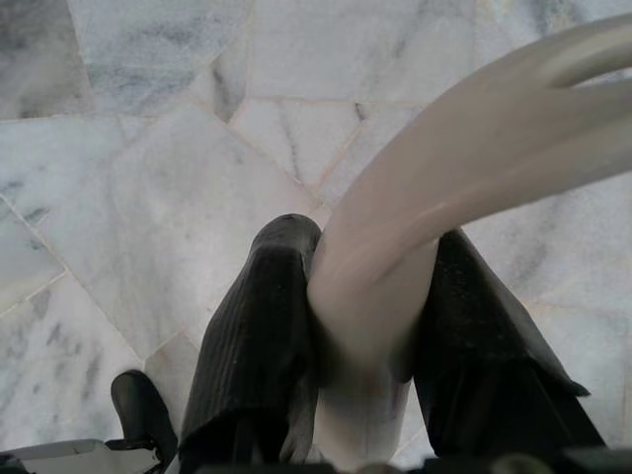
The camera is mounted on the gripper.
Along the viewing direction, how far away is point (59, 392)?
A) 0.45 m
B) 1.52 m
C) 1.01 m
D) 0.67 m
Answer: D) 0.67 m
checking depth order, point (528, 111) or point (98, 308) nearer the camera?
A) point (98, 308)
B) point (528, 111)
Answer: B) point (528, 111)
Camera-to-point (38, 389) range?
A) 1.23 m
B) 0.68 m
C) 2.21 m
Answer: B) 0.68 m
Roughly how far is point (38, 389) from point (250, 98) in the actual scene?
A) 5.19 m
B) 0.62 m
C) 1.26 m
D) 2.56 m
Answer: B) 0.62 m
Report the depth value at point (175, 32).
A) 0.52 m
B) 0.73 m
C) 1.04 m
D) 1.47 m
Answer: B) 0.73 m
